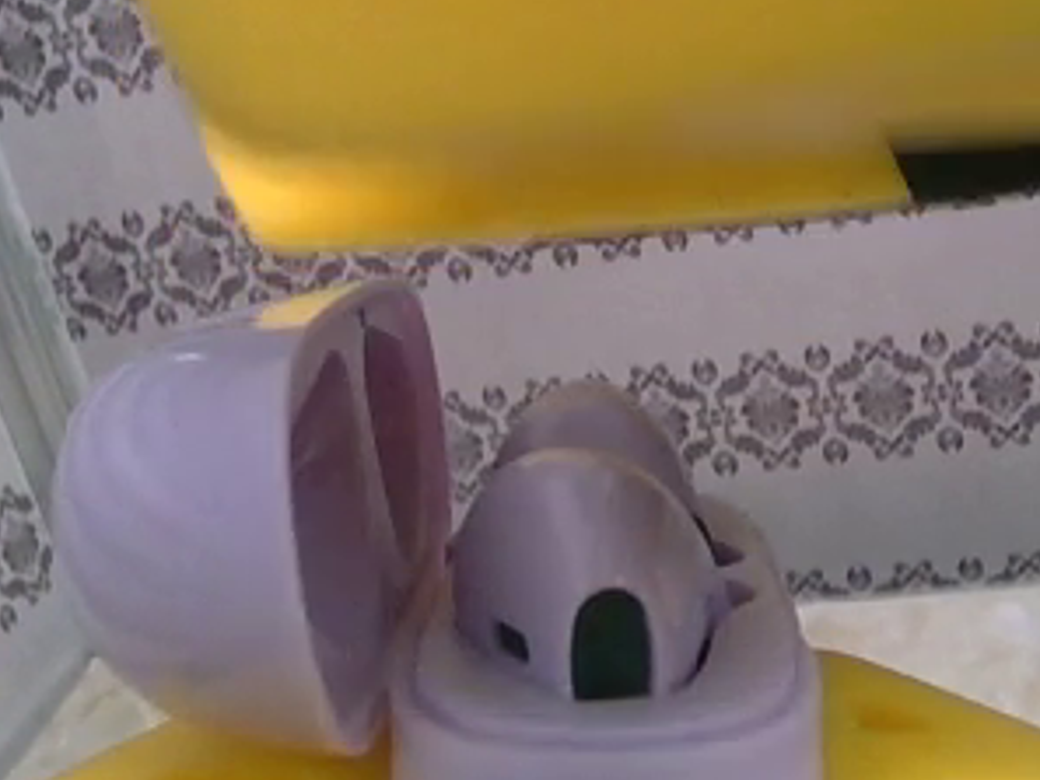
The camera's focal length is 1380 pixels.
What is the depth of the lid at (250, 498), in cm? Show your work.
Real size ≈ 2.0 cm
Edges: (234, 323), (274, 744)
Size in the image = sqrt((274 - 234)^2 + (744 - 323)^2) = 423 px
Distance = focal length * real size / size in the image = 1380 * 2.0 / 423 = 6.5 cm
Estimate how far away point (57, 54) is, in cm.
73.4
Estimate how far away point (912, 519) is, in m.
0.732
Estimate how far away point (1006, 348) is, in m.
0.688
